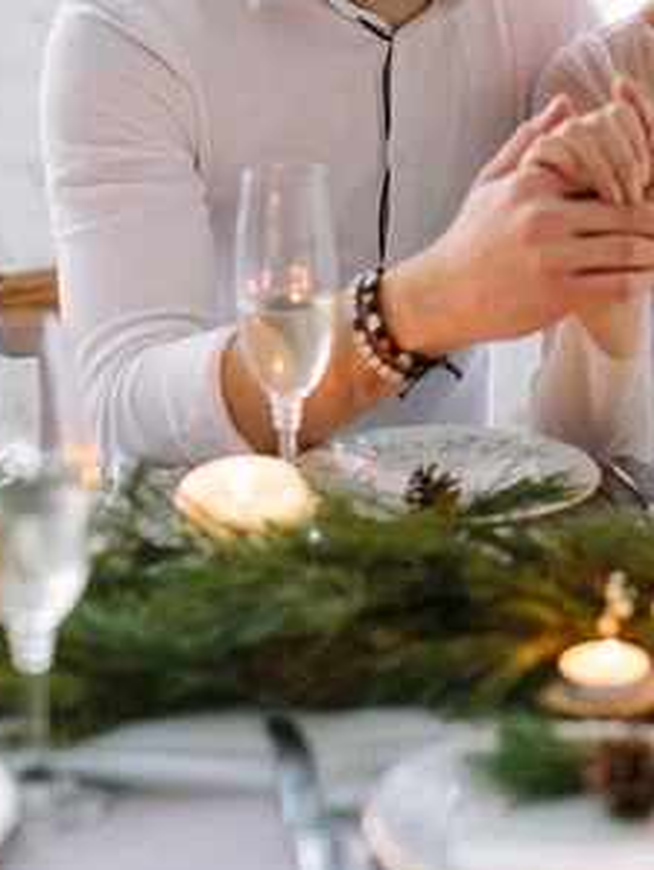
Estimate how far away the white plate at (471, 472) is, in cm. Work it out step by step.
Opposite edges: (301, 460), (601, 481)
True size ≈ 23.1 cm
Size in pixels = √((601 − 301)² + (481 − 460)²) = 301 px
Focal length ≈ 2030 px
Depth = focal length × true size ÷ size in pixels = 2030 × 23.1 ÷ 301 = 155.8 cm
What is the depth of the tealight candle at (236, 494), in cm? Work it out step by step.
Opposite edges: (173, 502), (312, 489)
True size ≈ 9.0 cm
Size in pixels = √((312 − 173)² + (502 − 489)²) = 140 px
Depth = focal length × true size ÷ size in pixels = 2030 × 9.0 ÷ 140 = 130.5 cm
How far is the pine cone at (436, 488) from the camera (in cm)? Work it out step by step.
Opposite edges: (404, 495), (461, 494)
True size ≈ 3.9 cm
Size in pixels = √((461 − 404)² + (495 − 494)²) = 57 px
Depth = focal length × true size ÷ size in pixels = 2030 × 3.9 ÷ 57 = 138.9 cm
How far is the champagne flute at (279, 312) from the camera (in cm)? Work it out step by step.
Opposite edges: (285, 164), (285, 458)
True size ≈ 20.0 cm
Size in pixels = 458 − 164 = 294 px
Depth = focal length × true size ÷ size in pixels = 2030 × 20.0 ÷ 294 = 138.1 cm
